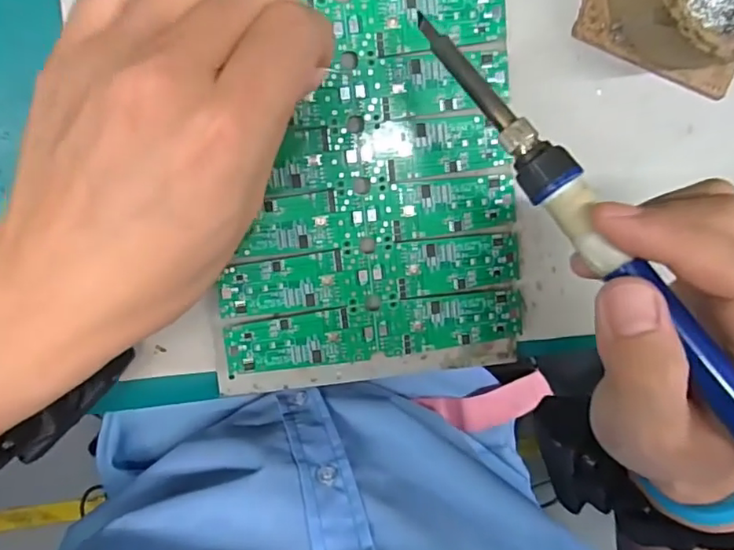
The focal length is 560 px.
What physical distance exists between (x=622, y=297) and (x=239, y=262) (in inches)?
6.47

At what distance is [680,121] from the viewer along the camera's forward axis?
0.29 metres

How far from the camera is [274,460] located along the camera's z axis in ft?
1.15

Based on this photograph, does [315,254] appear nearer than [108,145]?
No

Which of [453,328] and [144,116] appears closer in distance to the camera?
[144,116]

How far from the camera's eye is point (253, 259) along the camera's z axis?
10.45 inches

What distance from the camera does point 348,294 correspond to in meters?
0.28

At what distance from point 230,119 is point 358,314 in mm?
149

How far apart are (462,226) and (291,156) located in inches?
3.57

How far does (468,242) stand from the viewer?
281 millimetres

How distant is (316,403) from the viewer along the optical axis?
0.41 m

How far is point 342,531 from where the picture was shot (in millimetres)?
315

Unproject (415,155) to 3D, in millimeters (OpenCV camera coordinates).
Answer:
(22, -57, 267)

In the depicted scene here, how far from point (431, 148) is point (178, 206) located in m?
0.15

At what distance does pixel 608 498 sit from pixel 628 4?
9.38 inches

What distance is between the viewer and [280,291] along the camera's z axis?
10.66 inches

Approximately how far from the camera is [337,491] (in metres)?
0.33

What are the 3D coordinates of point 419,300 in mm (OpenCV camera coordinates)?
(25, 12, 283)

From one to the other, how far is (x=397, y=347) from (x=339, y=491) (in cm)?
10.7

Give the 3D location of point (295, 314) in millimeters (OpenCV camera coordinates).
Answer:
(-36, 19, 274)

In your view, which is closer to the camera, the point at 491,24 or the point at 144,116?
the point at 144,116

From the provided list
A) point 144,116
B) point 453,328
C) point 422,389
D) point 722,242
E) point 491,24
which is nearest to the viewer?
point 144,116

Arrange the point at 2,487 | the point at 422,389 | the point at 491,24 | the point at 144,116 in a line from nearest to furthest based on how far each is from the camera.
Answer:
the point at 144,116 < the point at 491,24 < the point at 422,389 < the point at 2,487
